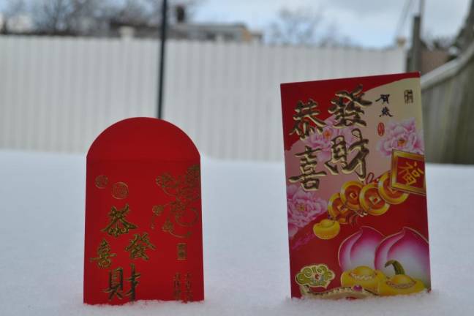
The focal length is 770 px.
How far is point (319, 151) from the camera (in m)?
0.565
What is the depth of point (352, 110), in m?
0.562
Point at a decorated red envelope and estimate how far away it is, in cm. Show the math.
Pixel: (355, 186)
Edges: (351, 79), (360, 296)
Apparent span = sqrt((360 - 351)^2 + (296 - 79)^2) = 217 px
Actual span: about 15.9 cm
Depth = focal length * actual span / apparent span = 770 * 15.9 / 217 = 56.4 cm
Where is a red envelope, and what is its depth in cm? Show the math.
Pixel: (143, 216)
Edges: (141, 299), (144, 118)
Apparent span = sqrt((144 - 141)^2 + (299 - 118)^2) = 181 px
Actual span: about 13.2 cm
Depth = focal length * actual span / apparent span = 770 * 13.2 / 181 = 56.2 cm
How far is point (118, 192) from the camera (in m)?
0.559
